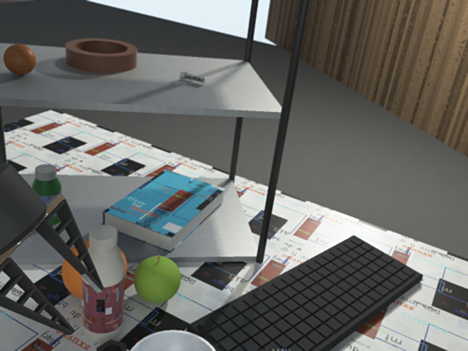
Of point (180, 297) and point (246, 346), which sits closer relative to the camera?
point (246, 346)

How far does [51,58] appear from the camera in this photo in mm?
754

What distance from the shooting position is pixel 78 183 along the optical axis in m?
0.90

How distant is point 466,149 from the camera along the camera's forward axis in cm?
295.5

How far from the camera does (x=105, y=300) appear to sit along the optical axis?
56.4 centimetres

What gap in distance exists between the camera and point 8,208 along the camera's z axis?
37.3 centimetres

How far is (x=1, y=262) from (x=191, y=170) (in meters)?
0.65

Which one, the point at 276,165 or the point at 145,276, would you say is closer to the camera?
the point at 145,276

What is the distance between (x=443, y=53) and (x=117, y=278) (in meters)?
3.00

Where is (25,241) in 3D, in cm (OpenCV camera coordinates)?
(-30.4, 9.7, 73.1)

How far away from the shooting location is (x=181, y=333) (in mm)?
577

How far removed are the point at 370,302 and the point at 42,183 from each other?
50.3cm

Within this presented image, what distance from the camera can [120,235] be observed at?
773 mm

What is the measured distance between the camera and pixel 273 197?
28.12 inches

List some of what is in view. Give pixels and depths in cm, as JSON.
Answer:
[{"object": "bottle", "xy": [111, 300], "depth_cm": 56.8}]

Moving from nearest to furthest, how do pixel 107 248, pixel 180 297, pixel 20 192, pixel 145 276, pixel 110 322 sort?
1. pixel 20 192
2. pixel 107 248
3. pixel 110 322
4. pixel 145 276
5. pixel 180 297

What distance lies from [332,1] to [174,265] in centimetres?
387.9

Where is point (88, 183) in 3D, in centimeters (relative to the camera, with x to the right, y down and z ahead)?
(-26.2, 1.5, 90.0)
